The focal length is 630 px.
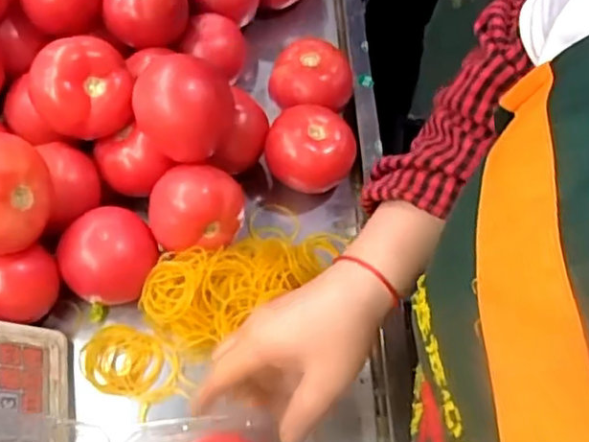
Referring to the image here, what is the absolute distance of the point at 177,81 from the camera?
46.4 centimetres

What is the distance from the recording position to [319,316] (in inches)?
14.65

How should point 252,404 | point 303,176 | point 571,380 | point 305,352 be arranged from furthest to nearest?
point 303,176
point 252,404
point 305,352
point 571,380

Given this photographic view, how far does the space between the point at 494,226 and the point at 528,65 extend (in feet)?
0.591

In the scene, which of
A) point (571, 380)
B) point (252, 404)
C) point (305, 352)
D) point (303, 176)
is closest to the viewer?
point (571, 380)

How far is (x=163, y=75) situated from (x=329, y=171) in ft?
0.516

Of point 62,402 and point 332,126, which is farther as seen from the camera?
point 332,126

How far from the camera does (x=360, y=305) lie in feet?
1.225

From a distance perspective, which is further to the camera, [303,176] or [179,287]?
[303,176]

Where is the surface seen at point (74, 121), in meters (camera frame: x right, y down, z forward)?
(-0.170, -0.076, 0.477)

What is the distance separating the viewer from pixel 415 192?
380 mm

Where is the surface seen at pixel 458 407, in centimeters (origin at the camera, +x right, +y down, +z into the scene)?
(7.0, 7.9, 26.9)

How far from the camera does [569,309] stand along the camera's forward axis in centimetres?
22.4

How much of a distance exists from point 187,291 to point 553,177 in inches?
11.86

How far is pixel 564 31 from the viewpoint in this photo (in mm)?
249

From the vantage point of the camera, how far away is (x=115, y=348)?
47.9 cm

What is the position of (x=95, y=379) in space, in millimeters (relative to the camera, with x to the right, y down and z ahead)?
(-151, 119, 470)

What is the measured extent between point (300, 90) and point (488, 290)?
0.350m

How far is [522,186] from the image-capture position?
24.2cm

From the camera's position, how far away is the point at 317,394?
1.210ft

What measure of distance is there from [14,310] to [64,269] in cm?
4.5

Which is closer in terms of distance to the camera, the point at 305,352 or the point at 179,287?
the point at 305,352

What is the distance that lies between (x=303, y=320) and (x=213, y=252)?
14.3 centimetres
